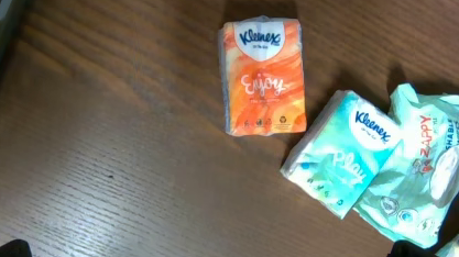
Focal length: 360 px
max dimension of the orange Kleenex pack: 75 millimetres.
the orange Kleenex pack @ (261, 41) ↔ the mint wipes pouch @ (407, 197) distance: 149 millimetres.
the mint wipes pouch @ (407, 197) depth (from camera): 248 millimetres.
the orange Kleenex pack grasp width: 54 millimetres.
